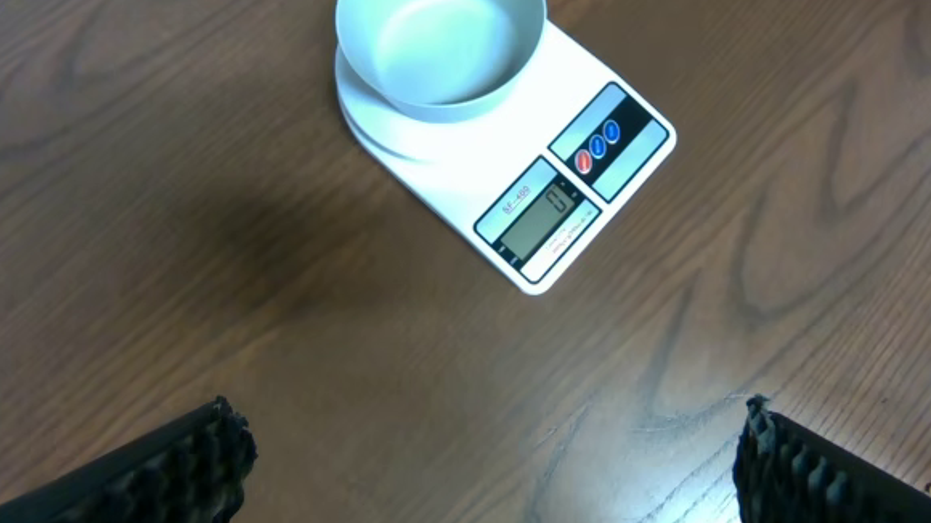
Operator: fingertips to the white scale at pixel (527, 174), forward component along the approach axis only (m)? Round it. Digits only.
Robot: 0.26
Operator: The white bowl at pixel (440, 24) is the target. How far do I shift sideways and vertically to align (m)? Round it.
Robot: 0.04 left, 0.06 up
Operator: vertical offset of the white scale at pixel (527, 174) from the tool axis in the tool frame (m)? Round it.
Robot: 0.03 down
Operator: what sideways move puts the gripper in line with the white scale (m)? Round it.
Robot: 0.02 right
